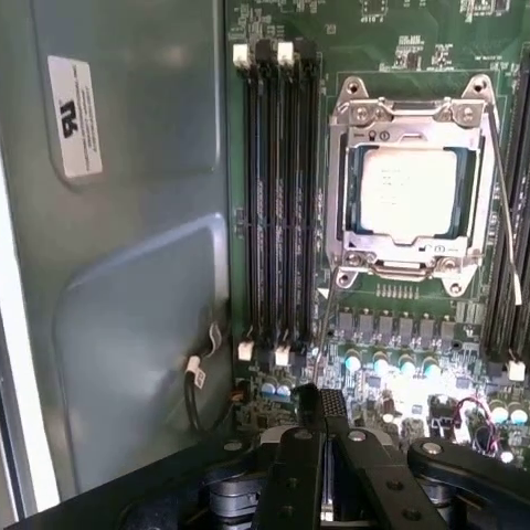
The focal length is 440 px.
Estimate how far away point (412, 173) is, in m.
0.203
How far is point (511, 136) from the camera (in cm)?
19.4
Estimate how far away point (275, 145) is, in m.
0.216
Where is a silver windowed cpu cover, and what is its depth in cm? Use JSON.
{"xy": [410, 114], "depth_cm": 19.6}
